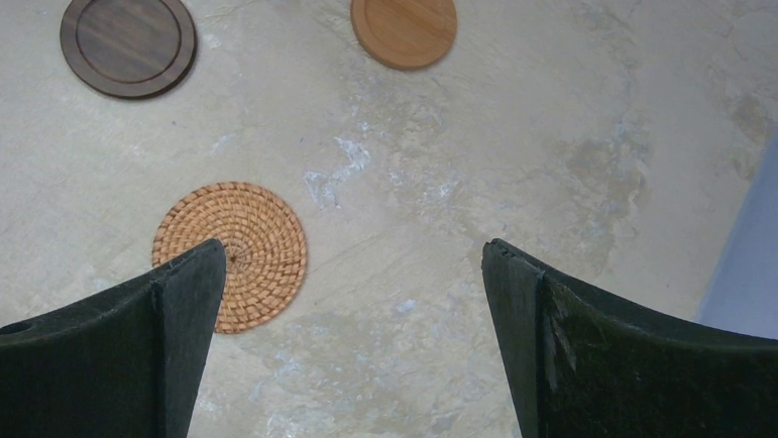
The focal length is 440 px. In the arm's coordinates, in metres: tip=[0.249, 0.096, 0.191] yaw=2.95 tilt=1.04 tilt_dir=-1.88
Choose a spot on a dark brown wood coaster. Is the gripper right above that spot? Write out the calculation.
Dark brown wood coaster: pixel (128, 29)
Spot straight below the gripper: (308, 254)
Error right in the image ≈ -0.133 m
Error up in the image ≈ 0.159 m
Image right, in the arm's axes = (cos(yaw), sin(yaw)) = (cos(2.95), sin(2.95)) = (-0.982, 0.190)
Image up, in the arm's axes = (-sin(yaw), cos(yaw)) = (-0.190, -0.982)
Move = error right × image right + error up × image up = -0.133 × (-0.982, 0.190) + 0.159 × (-0.190, -0.982) = (0.100, -0.181) m
Target = tip + move = (0.249, 0.096) + (0.100, -0.181) = (0.349, -0.085) m
Distance to move = √(0.100² + (-0.181)²) = 0.207 m
Lined up (within 0.02 m)? 0.207 ≥ 0.02, so no
